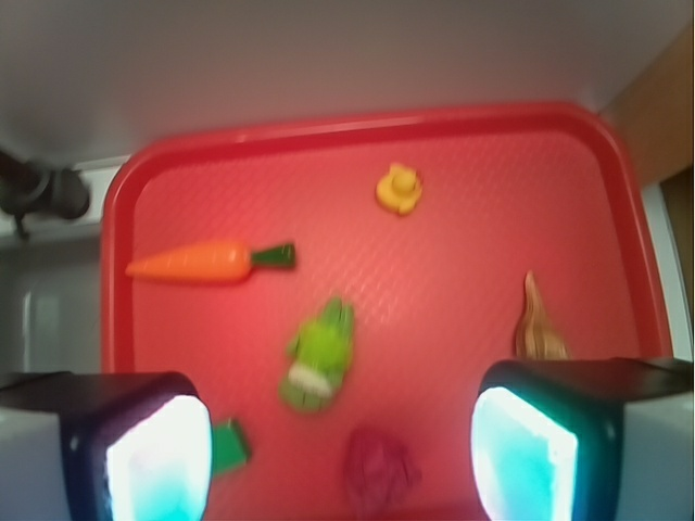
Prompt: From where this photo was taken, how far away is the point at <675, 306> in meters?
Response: about 0.264 m

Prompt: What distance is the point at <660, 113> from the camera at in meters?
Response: about 0.225 m

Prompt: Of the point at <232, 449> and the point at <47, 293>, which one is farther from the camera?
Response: the point at <47, 293>

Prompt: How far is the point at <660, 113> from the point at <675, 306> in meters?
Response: about 0.154 m

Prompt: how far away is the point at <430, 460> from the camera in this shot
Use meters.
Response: about 0.241 m

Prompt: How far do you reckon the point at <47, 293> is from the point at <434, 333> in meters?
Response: about 0.313 m

